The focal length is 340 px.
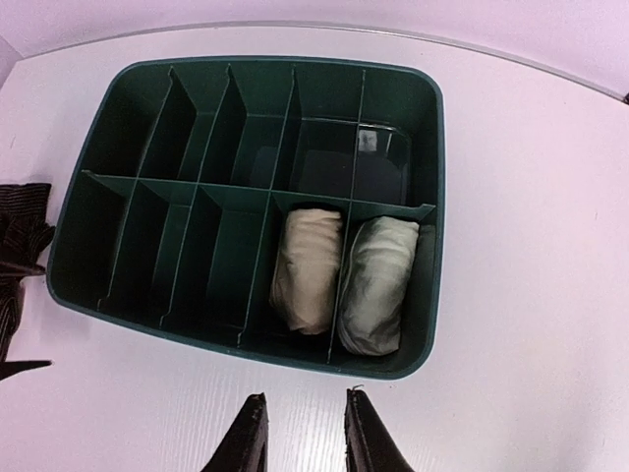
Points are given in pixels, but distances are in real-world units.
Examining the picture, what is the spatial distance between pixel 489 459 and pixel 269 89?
1.346 feet

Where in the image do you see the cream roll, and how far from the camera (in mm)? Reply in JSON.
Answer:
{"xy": [308, 270], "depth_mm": 245}

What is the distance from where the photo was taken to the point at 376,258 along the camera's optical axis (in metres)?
0.249

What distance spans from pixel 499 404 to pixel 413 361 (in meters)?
0.147

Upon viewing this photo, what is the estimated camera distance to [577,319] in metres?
0.266

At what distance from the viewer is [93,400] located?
0.280m

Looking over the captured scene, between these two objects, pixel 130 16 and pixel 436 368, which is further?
pixel 130 16

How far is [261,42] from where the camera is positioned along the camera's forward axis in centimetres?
37.4

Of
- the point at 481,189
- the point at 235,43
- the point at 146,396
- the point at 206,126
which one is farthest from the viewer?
the point at 235,43

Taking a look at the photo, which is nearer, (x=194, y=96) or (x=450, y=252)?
(x=450, y=252)

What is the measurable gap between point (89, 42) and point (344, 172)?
1.588ft

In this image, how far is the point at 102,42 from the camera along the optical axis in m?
0.411

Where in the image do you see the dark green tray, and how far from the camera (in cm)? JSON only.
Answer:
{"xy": [118, 138], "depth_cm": 29.7}

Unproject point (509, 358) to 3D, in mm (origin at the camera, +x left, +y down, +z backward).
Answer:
(-189, 114, -264)

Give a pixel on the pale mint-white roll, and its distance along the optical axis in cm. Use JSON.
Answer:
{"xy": [376, 285], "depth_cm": 24.2}

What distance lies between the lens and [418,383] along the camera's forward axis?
0.267m

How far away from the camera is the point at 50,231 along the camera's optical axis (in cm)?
32.1

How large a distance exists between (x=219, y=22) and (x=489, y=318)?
49.1 centimetres

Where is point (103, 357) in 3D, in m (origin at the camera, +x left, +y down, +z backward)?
(0.211, 0.125, -0.291)

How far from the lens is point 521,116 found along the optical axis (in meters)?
0.327
